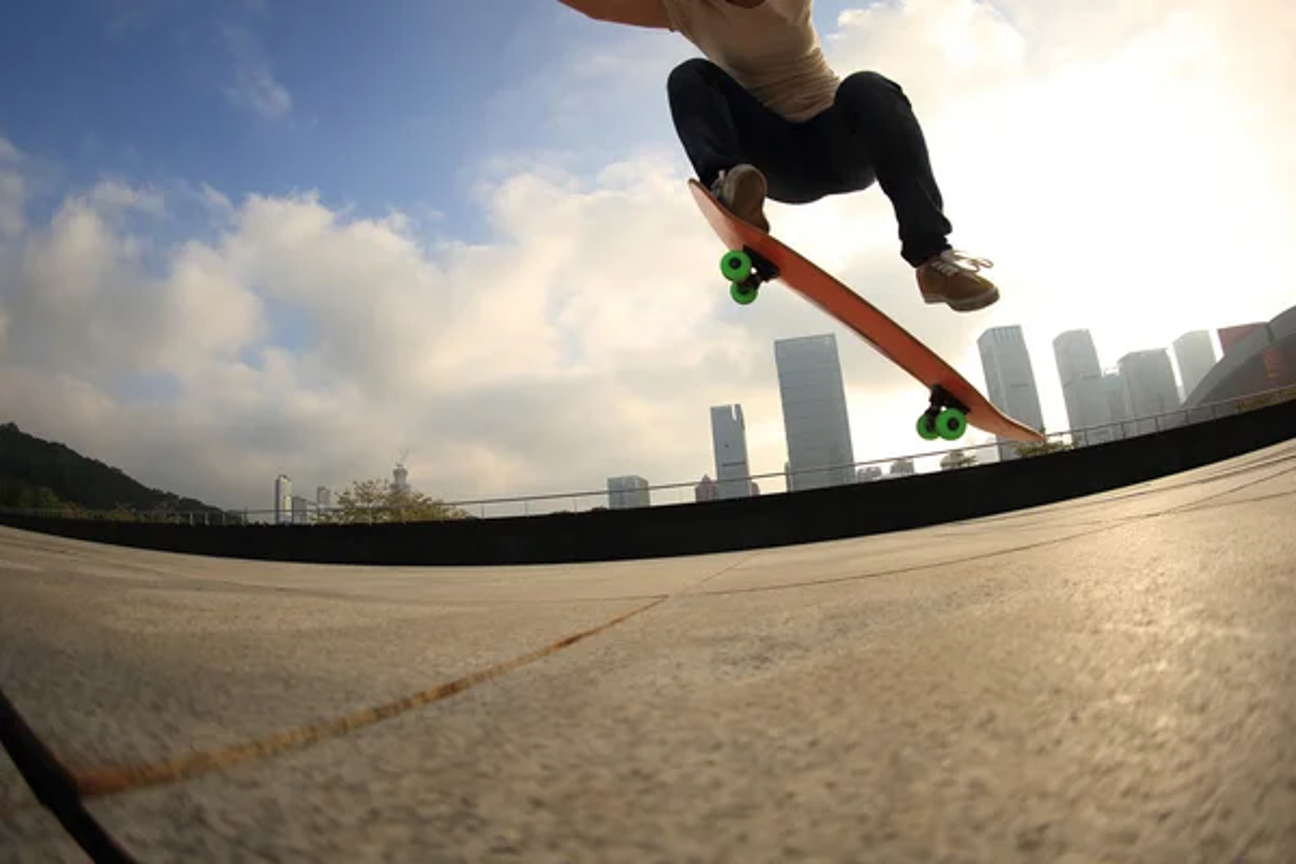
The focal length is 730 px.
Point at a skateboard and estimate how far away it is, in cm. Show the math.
Position in the image: (862, 318)
Edges: (690, 189), (1040, 439)
Size in pixels = √((1040 - 690)² + (439 - 189)²) = 430 px
Actual size ≈ 80.9 cm
Depth = focal length · actual size / size in pixels = 730 · 80.9 / 430 = 137.3 cm
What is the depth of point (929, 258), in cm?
122.6
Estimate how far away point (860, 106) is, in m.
1.19
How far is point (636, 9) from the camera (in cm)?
126.0
